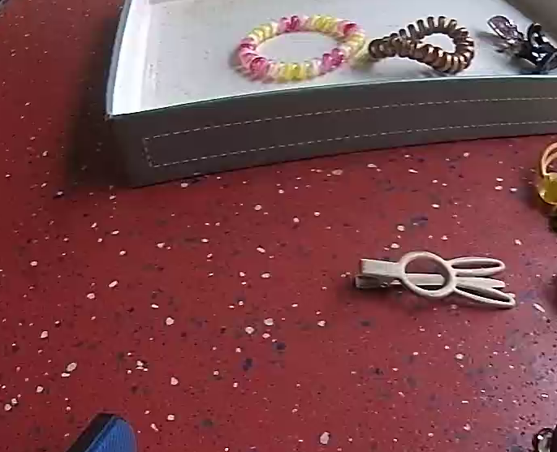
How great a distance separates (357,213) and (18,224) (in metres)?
0.145

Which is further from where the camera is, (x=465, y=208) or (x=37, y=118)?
(x=37, y=118)

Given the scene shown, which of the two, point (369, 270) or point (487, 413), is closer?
point (487, 413)

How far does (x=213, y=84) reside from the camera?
25.2 cm

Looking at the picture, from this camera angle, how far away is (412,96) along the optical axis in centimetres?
19.3

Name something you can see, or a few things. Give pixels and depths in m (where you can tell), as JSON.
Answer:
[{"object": "brown spiral tie", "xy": [423, 46]}, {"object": "pink-yellow bead bracelet", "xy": [299, 46]}, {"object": "grey tray", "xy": [378, 126], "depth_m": 0.203}, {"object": "cream bunny clip", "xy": [435, 280], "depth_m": 0.162}]

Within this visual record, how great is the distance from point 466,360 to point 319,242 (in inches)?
2.65

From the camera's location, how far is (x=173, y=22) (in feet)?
1.030

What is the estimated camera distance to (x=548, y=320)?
15.3cm

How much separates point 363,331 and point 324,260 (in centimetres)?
3.1

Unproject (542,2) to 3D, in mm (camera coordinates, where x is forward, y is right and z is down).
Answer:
(313, 191, -175)

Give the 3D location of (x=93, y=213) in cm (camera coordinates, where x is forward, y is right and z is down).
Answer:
(19.9, -7.7, -0.6)

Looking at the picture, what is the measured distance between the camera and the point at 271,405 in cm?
14.0

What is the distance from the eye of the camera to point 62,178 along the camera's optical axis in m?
0.216

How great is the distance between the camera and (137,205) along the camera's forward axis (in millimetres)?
200

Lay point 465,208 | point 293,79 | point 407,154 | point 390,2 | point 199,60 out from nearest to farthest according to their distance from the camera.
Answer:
1. point 465,208
2. point 407,154
3. point 293,79
4. point 199,60
5. point 390,2

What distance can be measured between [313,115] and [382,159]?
0.125 feet

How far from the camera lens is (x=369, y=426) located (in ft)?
0.439
